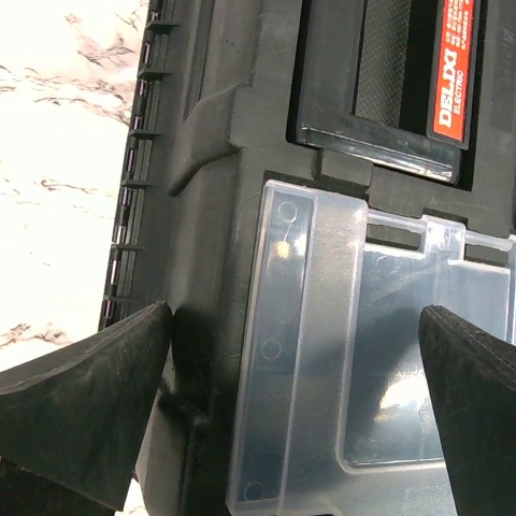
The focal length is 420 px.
The lateral shift required before the jaws line up with the red label at (457,16) is 6 centimetres to the right.
The red label at (457,16) lies ahead of the gripper tips, along the gripper axis, by 10 centimetres.
